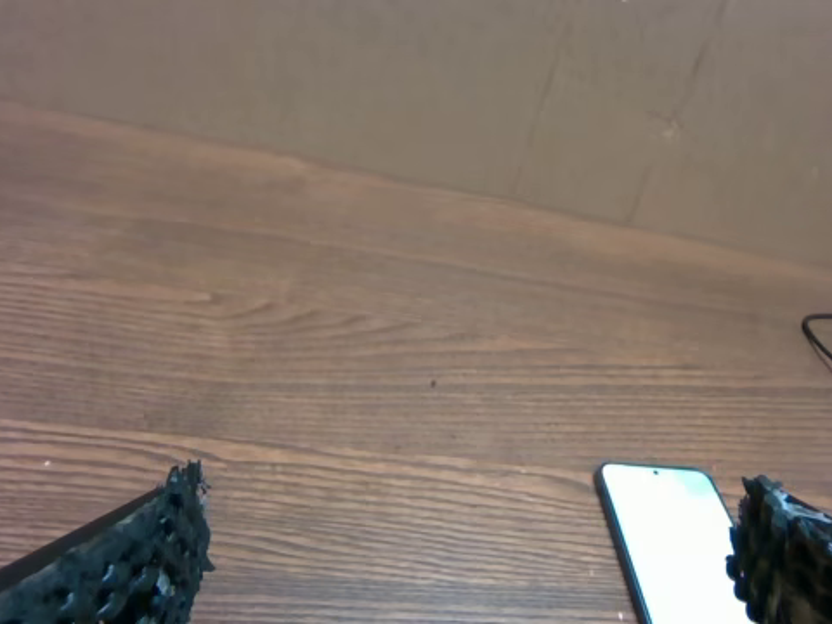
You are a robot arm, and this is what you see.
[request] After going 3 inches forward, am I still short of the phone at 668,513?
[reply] yes
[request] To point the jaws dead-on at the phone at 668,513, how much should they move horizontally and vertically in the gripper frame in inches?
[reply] Needs 4.2 inches right and 6.6 inches down to point at the phone at 668,513.
